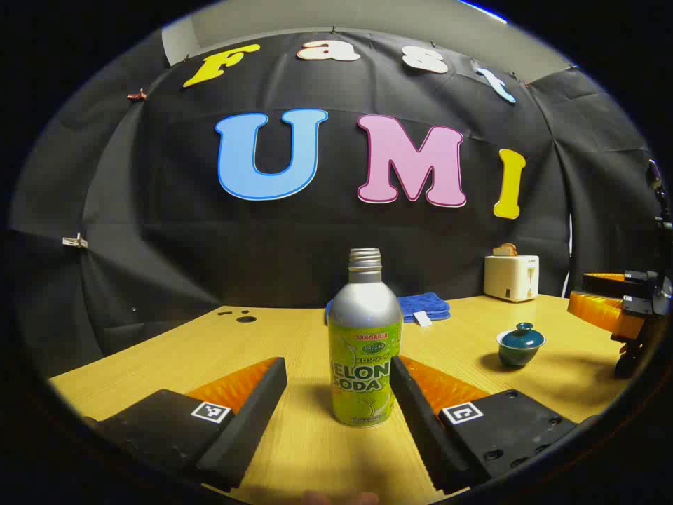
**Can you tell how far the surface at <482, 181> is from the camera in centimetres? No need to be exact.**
The surface at <482, 181> sits about 60 cm away.

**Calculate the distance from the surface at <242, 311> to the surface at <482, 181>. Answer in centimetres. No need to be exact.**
It comes to 88 cm.

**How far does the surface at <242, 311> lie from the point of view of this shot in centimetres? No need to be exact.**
I'd say 57 cm.

